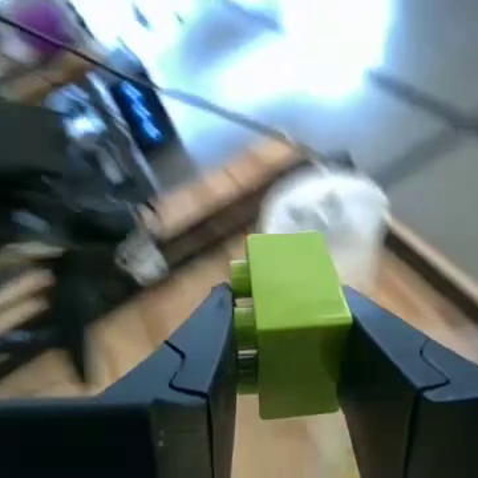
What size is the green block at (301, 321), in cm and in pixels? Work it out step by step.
Real size ≈ 4.3 cm
Edges: (295, 234), (309, 414)
Apparent size = sqrt((309 - 295)^2 + (414 - 234)^2) = 181 px
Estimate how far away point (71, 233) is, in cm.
24.6
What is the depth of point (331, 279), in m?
0.096
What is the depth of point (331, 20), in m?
3.080
